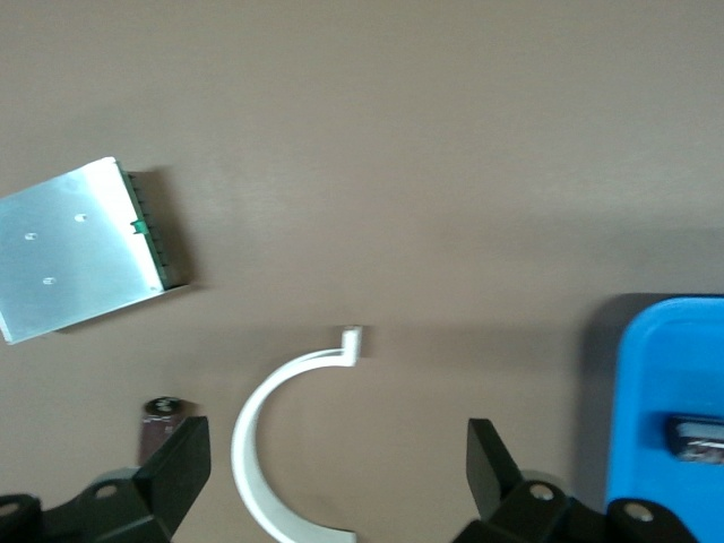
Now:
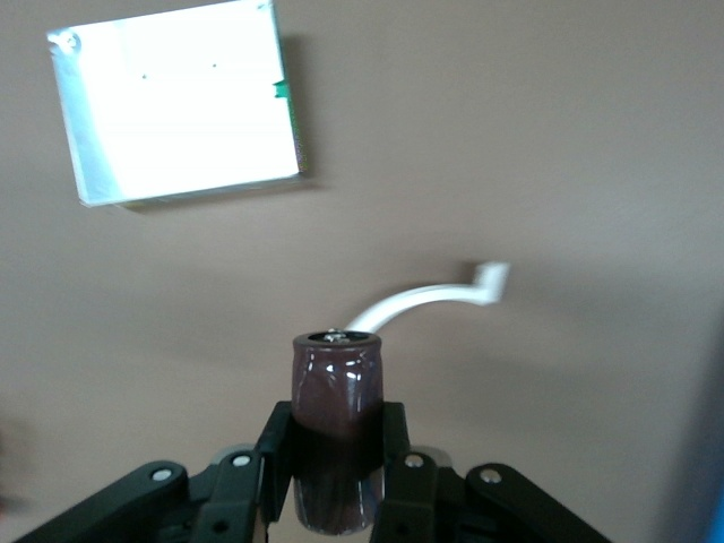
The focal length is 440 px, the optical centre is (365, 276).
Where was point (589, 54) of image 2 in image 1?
[401, 133]
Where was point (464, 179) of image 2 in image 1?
[319, 259]
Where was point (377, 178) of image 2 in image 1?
[247, 271]
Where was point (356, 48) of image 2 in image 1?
[206, 168]
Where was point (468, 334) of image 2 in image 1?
[355, 389]
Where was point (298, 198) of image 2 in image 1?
[187, 300]
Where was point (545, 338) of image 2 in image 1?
[423, 382]
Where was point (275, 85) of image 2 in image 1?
[132, 224]
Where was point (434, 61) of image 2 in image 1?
[272, 166]
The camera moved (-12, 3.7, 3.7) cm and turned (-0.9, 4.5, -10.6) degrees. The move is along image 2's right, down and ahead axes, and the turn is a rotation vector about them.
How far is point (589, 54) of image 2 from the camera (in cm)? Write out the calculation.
Same point in image 1: (401, 133)
Lens distortion: small
Corrected for the turn = (401, 133) rotated by (0.9, -4.5, 10.6) degrees = (393, 132)
Parallax in x = 393 − 589 = -196 px
Pixels from centre = 393 − 365 = 28 px
Depth = (focal length × move right − pixels from centre × move ahead) ÷ parallax = (440 × (-12) − 28 × 3.7) ÷ (-196) = (-5280 − 103.6) ÷ (-196) = -5383.6 ÷ (-196) = 27.5 cm
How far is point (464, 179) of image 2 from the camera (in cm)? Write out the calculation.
Same point in image 1: (319, 259)
Lens distortion: small
Corrected for the turn = (319, 259) rotated by (0.9, -4.5, 10.6) degrees = (288, 240)
Parallax in x = 288 − 464 = -176 px
Pixels from centre = 288 − 365 = -77 px
Depth = (focal length × move right − pixels from centre × move ahead) ÷ parallax = (440 × (-12) − (-77) × 3.7) ÷ (-176) = (-5280 − (-284.9)) ÷ (-176) = -4995.1 ÷ (-176) = 28.4 cm
